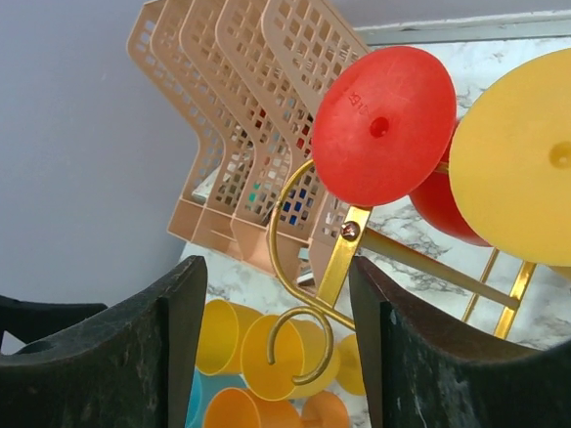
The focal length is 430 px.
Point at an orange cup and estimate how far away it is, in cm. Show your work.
Pixel: (236, 422)
Endpoints: (205, 415), (298, 415)
Apparent size = 298 − 205 = 93 px
True size ≈ 9.9 cm
Depth = focal length × true size ÷ apparent size = 430 × 9.9 ÷ 93 = 45.8 cm
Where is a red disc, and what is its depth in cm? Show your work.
Pixel: (385, 117)
Endpoints: (345, 201), (421, 50)
Apparent size = √((421 − 345)² + (201 − 50)²) = 169 px
True size ≈ 7.4 cm
Depth = focal length × true size ÷ apparent size = 430 × 7.4 ÷ 169 = 18.8 cm
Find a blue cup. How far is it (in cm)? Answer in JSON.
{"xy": [207, 384], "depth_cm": 47.7}
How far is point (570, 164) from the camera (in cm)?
13.9
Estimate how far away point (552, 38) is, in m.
0.51
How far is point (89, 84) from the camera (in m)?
0.70
